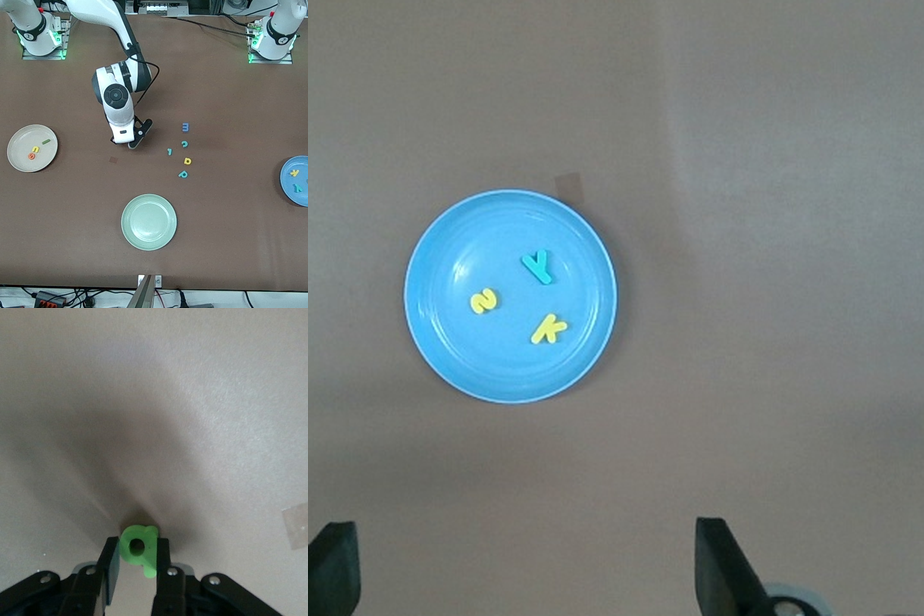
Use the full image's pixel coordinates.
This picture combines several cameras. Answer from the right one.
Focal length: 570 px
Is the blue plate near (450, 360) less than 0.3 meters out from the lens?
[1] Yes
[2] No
2
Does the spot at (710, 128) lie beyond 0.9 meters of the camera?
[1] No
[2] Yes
1
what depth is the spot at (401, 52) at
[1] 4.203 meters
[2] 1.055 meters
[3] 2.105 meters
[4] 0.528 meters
4
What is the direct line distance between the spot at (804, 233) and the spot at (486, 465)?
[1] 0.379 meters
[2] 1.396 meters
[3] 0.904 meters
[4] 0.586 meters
1
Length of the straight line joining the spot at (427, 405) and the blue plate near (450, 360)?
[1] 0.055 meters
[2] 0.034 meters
1
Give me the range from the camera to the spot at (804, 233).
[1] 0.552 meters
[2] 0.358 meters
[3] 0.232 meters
1
